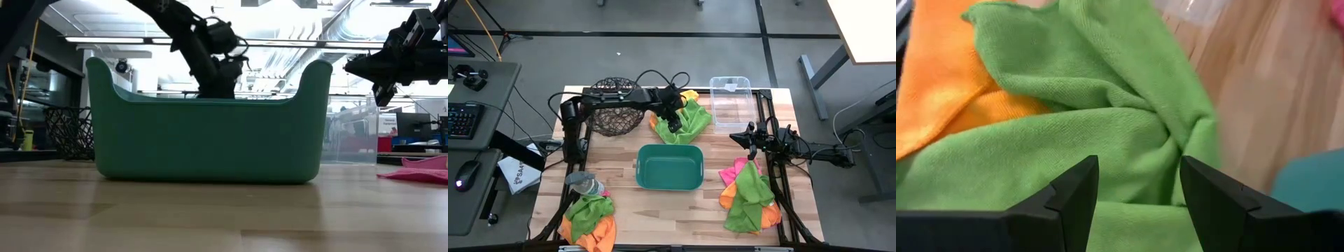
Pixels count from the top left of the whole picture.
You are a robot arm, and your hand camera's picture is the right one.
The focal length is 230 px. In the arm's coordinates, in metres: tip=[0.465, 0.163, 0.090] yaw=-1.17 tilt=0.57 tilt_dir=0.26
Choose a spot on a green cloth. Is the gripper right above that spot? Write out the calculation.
Green cloth: pixel (1105, 133)
Where the gripper would land: (1128, 171)
Gap right in the image ≈ -0.017 m
Gap up in the image ≈ 0.027 m
Image right, in the arm's axes = (cos(yaw), sin(yaw)) = (cos(-1.17), sin(-1.17)) = (0.390, -0.921)
Image up, in the arm's axes = (-sin(yaw), cos(yaw)) = (0.921, 0.390)
Move = gap right × image right + gap up × image up = -0.017 × (0.390, -0.921) + 0.027 × (0.921, 0.390) = (0.018, 0.026) m
Goal = tip + move = (0.465, 0.163) + (0.018, 0.026) = (0.483, 0.189) m
Distance to move = √(0.018² + 0.026²) = 0.032 m
Lined up (within 0.02 m)? 0.032 ≥ 0.02, so no
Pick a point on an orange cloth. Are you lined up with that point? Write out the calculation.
Orange cloth: pixel (944, 83)
Where the gripper would land: (1128, 171)
Gap right in the image ≈ -0.140 m
Gap up in the image ≈ 0.065 m
Image right, in the arm's axes = (cos(yaw), sin(yaw)) = (cos(-1.17), sin(-1.17)) = (0.390, -0.921)
Image up, in the arm's axes = (-sin(yaw), cos(yaw)) = (0.921, 0.390)
Move = gap right × image right + gap up × image up = -0.140 × (0.390, -0.921) + 0.065 × (0.921, 0.390) = (0.005, 0.154) m
Goal = tip + move = (0.465, 0.163) + (0.005, 0.154) = (0.470, 0.317) m
Distance to move = √(0.005² + 0.154²) = 0.154 m
Lined up (within 0.02 m)? 0.154 ≥ 0.02, so no
